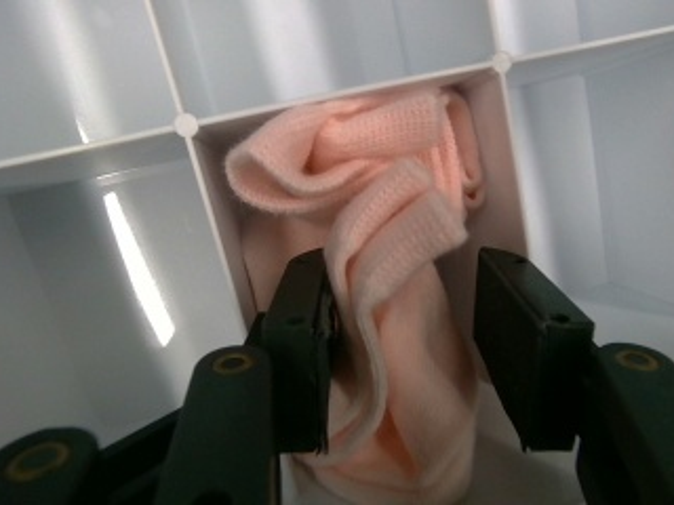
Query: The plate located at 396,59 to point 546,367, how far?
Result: I can't see the plate here.
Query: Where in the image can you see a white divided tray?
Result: 49,158
